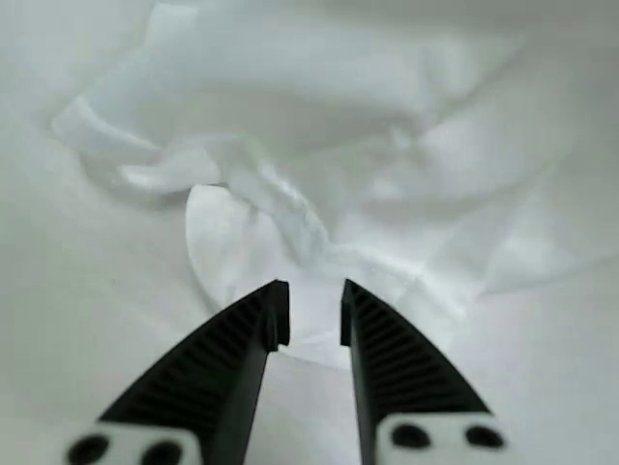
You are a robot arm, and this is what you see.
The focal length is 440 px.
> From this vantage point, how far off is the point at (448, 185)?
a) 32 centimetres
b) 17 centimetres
b) 17 centimetres
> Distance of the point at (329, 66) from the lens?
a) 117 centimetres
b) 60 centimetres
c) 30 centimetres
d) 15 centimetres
d) 15 centimetres
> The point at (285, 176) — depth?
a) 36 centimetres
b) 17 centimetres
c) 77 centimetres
b) 17 centimetres
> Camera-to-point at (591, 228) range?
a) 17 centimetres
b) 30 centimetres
a) 17 centimetres
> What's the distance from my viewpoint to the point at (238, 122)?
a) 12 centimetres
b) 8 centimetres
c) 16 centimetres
c) 16 centimetres
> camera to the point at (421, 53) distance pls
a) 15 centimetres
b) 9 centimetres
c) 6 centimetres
a) 15 centimetres
